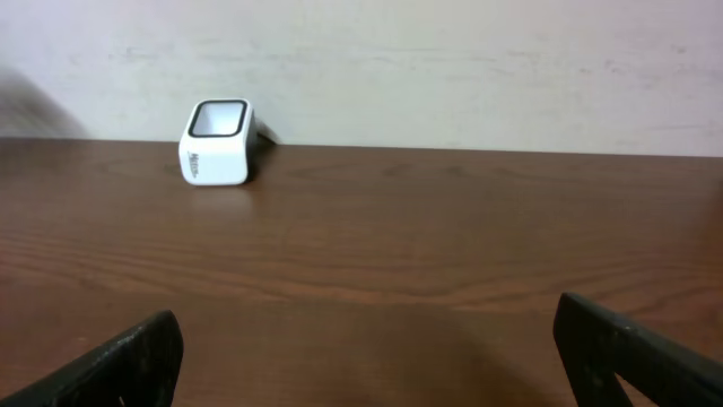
**Question:** How far away from the viewer does the scanner at (218,143) sit?
**Answer:** 18.1 inches

**Question:** distance the scanner at (218,143) and the spot at pixel (69,274)
**Answer:** 8.2 inches

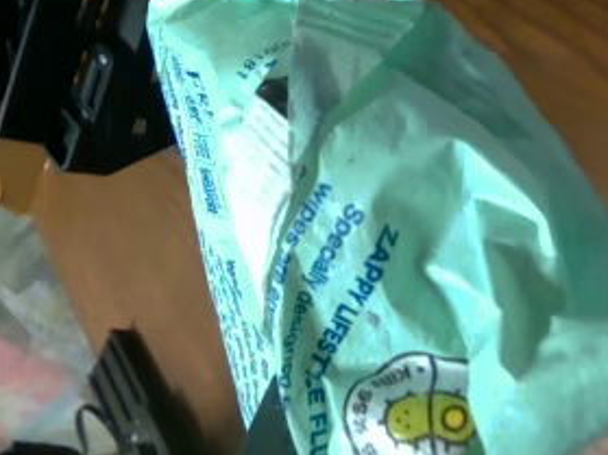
**Question:** How far away from the viewer does the crumpled packet at (384,212) sit?
**Answer:** 3.0 inches

**Question:** distance the spot at pixel (229,425) and the crumpled packet at (384,212)
**Answer:** 20.4 inches

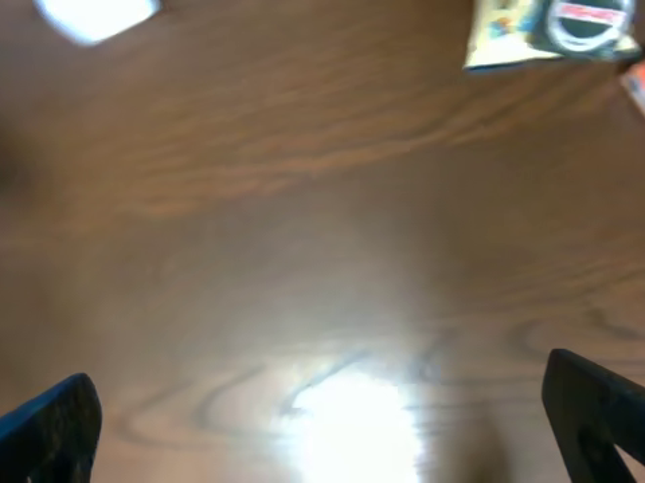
**Question:** How far away from the viewer does the snack packet at (538,31) sit?
**Answer:** 14.4 inches

**Question:** distance the spot at pixel (372,240) and the snack packet at (538,31)
**Answer:** 9.0 inches

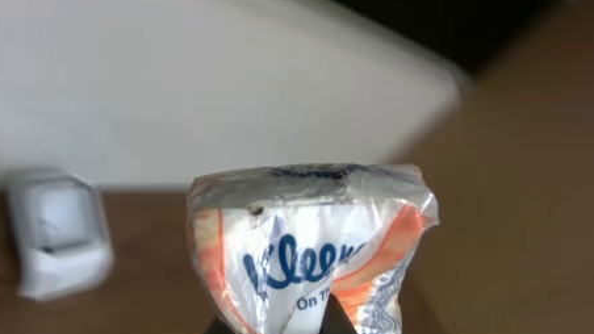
**Question:** How far away from the viewer does the scanner at (58,232) sit?
**Answer:** 18.6 inches

**Question:** distance the scanner at (58,232) and the spot at pixel (65,108)
**Answer:** 5.6 inches

